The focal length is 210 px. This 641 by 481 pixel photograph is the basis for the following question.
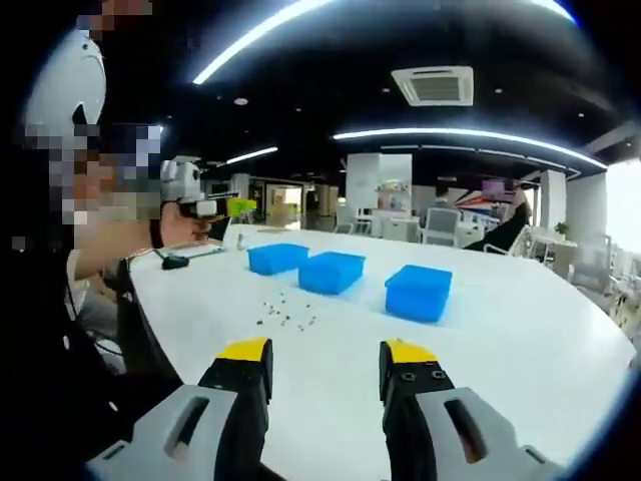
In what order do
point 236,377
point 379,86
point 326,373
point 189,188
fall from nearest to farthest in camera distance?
point 236,377
point 326,373
point 189,188
point 379,86

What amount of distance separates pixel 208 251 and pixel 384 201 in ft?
12.569

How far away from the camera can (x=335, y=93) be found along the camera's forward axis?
96.91 inches

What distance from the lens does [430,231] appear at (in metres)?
2.503

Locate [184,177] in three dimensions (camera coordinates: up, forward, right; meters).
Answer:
(0.110, 0.291, -0.241)

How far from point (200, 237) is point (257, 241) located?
713mm

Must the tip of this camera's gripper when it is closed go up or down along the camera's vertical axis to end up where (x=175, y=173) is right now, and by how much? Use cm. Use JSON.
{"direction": "up", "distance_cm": 17.1}

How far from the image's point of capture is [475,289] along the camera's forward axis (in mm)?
452

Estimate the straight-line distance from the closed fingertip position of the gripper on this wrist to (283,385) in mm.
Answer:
135

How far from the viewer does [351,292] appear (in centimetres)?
46.5

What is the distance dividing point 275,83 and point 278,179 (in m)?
2.579

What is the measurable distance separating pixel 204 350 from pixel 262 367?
8.90 inches

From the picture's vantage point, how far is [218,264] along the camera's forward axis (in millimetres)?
626

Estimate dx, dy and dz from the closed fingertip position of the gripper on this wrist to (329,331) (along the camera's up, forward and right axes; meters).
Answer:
(-0.083, 0.182, -0.006)

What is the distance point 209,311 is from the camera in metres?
0.335

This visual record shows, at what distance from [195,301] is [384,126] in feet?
13.119

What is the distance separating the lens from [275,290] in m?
0.458

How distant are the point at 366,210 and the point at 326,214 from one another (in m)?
0.905

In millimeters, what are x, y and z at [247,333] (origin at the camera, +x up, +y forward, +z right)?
(-139, 288, -119)

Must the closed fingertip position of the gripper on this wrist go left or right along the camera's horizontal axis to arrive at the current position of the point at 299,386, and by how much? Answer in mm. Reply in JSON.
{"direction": "left", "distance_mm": 40}

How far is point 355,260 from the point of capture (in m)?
0.580

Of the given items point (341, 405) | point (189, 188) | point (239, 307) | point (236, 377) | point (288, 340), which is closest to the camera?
point (236, 377)

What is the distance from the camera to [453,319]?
0.325 metres

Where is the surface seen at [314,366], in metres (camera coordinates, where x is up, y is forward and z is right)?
(-0.153, 0.229, -0.013)

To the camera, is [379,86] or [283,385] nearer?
[283,385]

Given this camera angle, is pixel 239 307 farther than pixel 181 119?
No

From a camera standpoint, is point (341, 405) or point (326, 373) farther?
point (326, 373)
